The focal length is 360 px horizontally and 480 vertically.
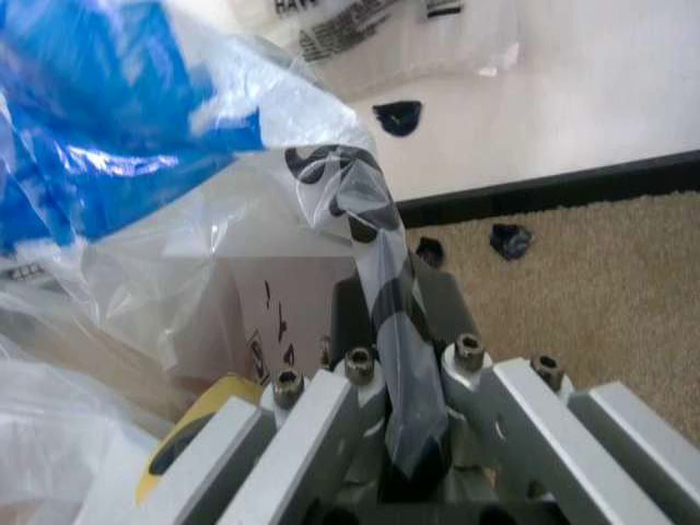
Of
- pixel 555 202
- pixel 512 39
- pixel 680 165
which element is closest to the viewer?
pixel 512 39

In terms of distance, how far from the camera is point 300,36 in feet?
1.380

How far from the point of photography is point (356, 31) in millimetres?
402

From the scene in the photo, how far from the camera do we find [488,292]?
52.5 cm

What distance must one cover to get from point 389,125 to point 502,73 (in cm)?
15.2

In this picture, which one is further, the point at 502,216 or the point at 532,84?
the point at 502,216

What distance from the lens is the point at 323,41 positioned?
0.415 meters

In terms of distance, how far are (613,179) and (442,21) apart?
0.292 metres

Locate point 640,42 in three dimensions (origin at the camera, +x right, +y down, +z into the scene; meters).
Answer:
(0.297, -0.169, 0.355)

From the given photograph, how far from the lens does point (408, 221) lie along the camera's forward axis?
0.623 m

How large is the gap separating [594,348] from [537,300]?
0.264ft

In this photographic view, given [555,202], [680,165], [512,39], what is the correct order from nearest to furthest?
1. [512,39]
2. [680,165]
3. [555,202]

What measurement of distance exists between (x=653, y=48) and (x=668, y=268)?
19.7cm

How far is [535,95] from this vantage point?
41.9cm

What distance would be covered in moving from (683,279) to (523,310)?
0.568 feet

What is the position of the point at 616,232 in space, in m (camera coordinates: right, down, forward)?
(0.362, -0.032, 0.471)

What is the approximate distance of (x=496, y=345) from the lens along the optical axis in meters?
0.488

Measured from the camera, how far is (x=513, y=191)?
0.525 metres

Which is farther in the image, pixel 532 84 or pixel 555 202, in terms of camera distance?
pixel 555 202

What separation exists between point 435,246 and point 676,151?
1.028ft

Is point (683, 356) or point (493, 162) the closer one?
point (683, 356)

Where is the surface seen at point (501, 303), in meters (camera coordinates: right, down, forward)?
(0.222, 0.042, 0.509)

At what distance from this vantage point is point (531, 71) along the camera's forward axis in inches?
15.79
